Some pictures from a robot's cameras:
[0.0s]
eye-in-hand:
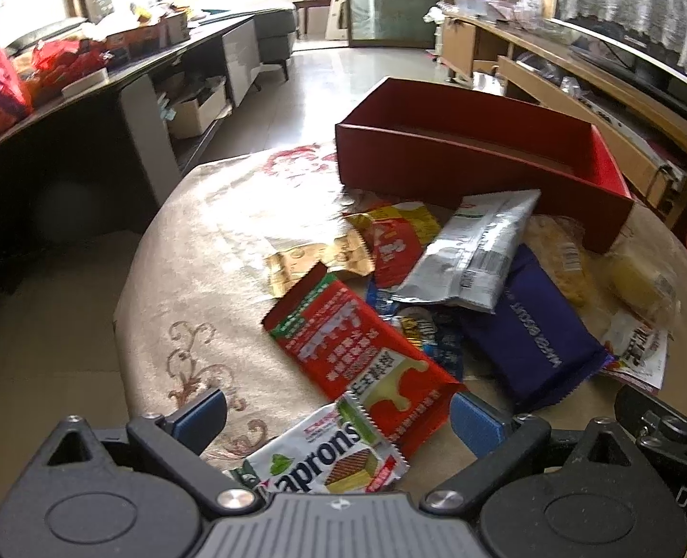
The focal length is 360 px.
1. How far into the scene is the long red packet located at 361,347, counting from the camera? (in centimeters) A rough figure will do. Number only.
20
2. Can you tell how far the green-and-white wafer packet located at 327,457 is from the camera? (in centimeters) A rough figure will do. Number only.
16
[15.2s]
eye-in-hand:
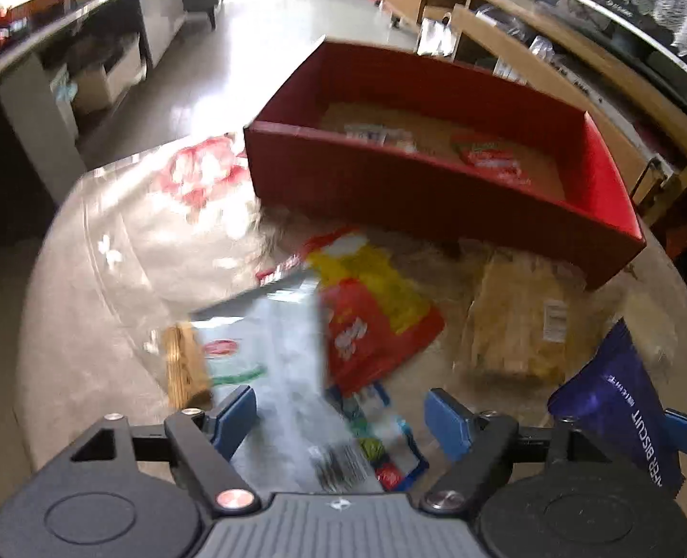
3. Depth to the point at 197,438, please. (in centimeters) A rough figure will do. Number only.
8
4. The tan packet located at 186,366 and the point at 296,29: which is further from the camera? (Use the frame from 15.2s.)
point at 296,29
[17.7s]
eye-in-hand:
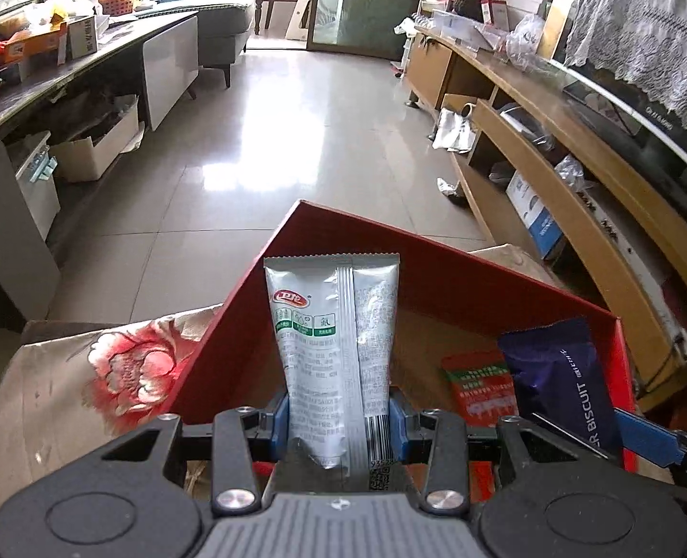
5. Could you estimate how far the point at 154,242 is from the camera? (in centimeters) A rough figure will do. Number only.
66
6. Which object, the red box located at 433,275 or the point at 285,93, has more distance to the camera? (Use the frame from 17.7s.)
point at 285,93
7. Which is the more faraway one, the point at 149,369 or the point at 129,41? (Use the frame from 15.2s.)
point at 129,41
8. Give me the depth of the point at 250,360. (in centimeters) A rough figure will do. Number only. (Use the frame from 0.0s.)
22
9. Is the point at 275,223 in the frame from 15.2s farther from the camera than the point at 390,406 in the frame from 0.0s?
Yes
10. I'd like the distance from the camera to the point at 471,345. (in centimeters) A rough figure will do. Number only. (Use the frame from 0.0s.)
22
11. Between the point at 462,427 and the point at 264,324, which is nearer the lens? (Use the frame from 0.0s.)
point at 462,427
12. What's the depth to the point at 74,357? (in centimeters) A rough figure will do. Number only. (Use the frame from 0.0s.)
51
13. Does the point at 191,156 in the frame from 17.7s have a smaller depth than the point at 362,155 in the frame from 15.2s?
No
